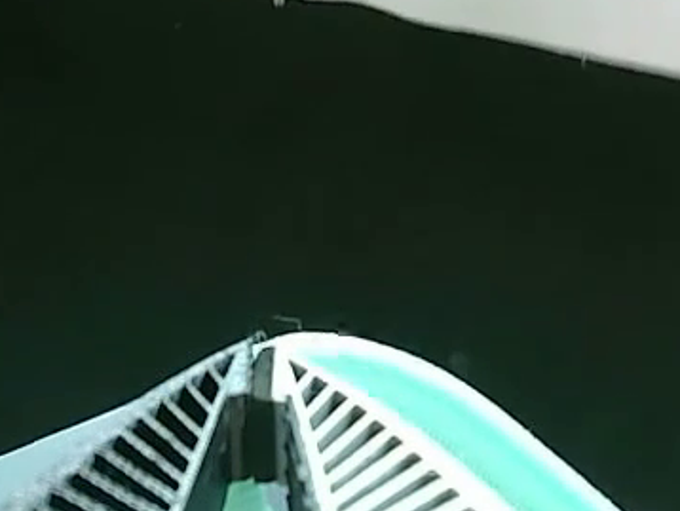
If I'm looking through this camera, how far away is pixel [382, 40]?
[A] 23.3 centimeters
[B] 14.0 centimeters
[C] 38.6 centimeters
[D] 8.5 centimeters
[C]
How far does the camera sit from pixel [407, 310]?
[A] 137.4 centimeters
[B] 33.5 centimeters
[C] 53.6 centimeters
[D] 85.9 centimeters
[B]
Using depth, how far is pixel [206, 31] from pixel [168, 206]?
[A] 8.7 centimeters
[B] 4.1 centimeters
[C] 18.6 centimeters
[A]
